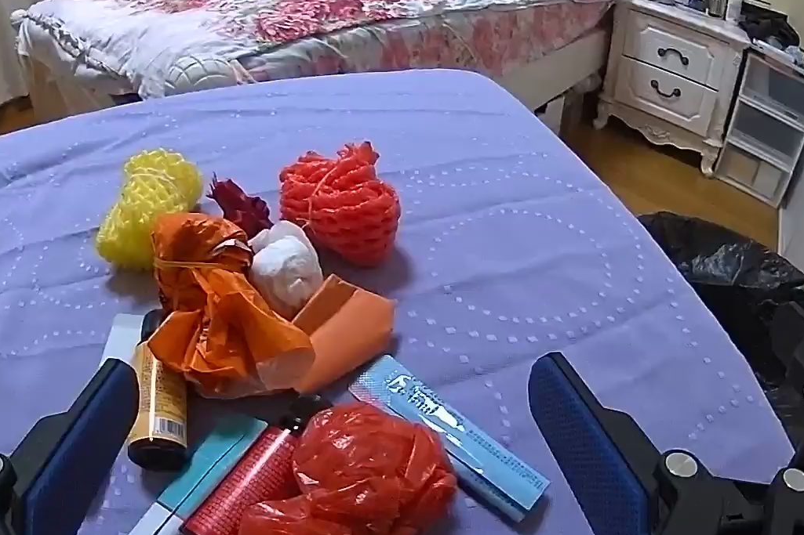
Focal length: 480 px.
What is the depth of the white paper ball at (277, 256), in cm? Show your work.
True size ~ 3.6 cm
Endpoints: (258, 232), (310, 297)
Size in the image = sqrt((310 - 258)**2 + (297 - 232)**2) = 83 px
Distance = focal length * true size / size in the image = 480 * 3.6 / 83 = 20.8 cm
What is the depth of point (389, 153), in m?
0.337
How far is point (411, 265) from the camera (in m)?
0.246
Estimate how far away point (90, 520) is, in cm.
14.3
